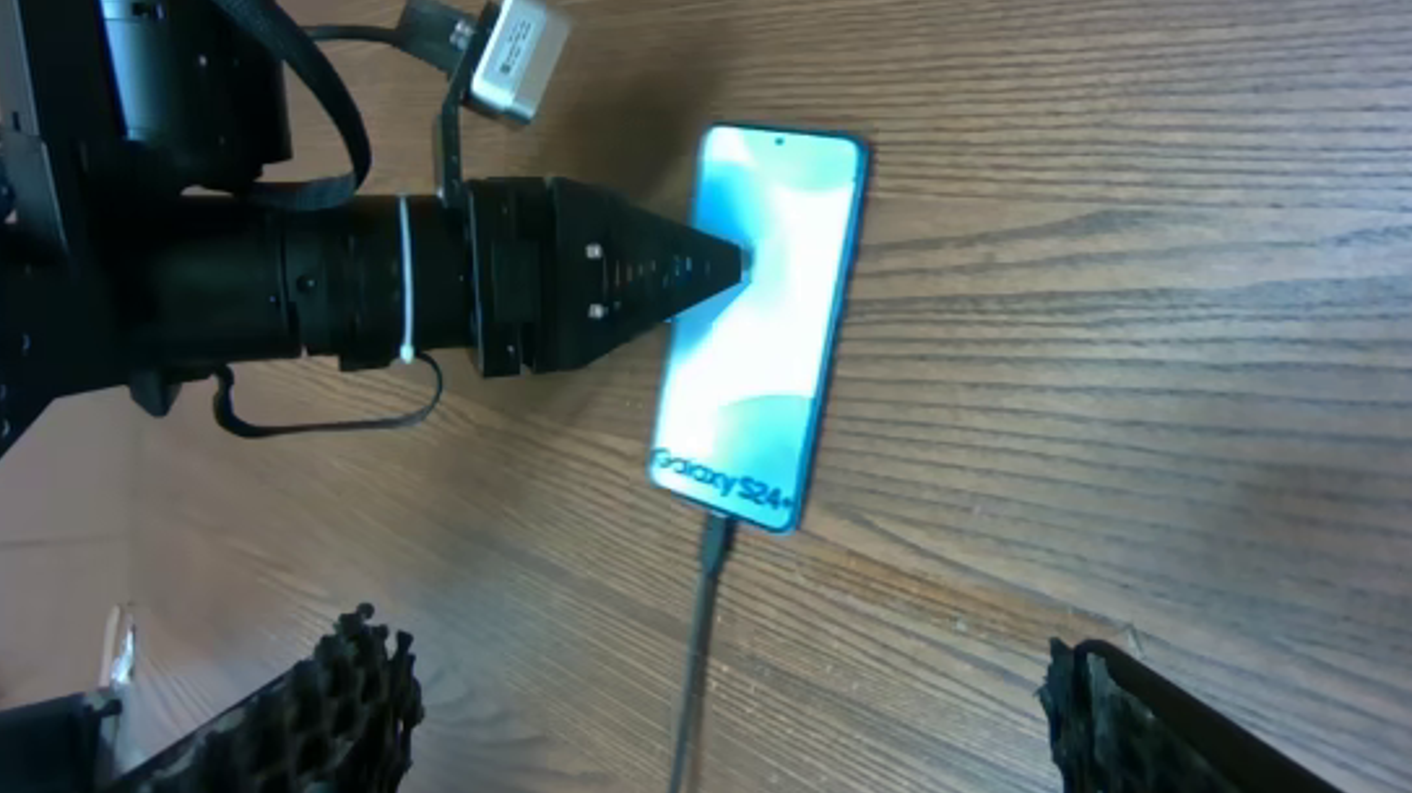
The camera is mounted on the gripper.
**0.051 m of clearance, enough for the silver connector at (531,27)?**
Yes

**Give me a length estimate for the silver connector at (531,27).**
Somewhere around 0.040 m.

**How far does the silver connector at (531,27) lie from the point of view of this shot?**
It's about 0.282 m away.

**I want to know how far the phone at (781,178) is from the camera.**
Maybe 0.337 m.

